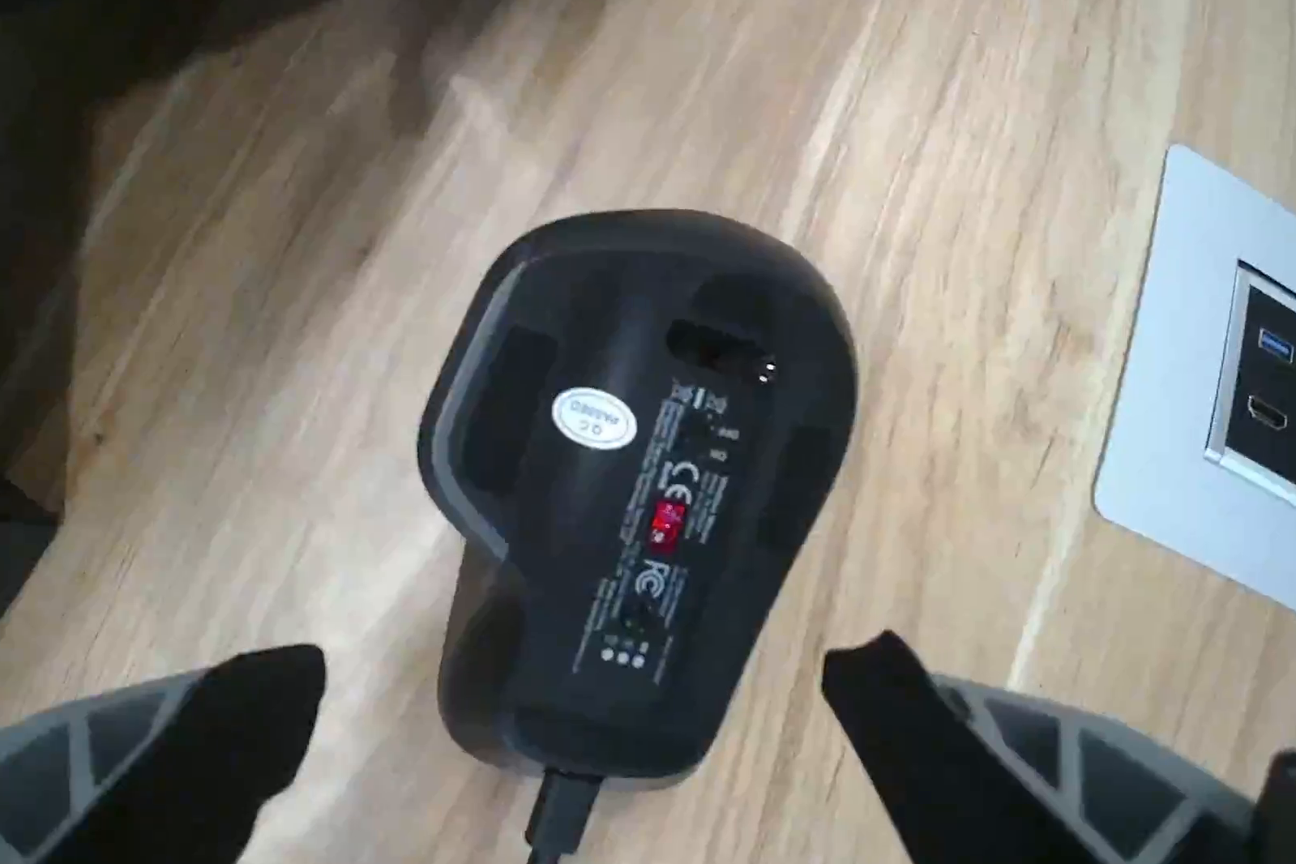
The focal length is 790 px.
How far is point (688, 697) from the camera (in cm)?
15.2
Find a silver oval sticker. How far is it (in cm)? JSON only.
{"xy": [592, 419], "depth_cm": 14.1}
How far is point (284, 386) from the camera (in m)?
0.19
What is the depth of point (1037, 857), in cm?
6.6
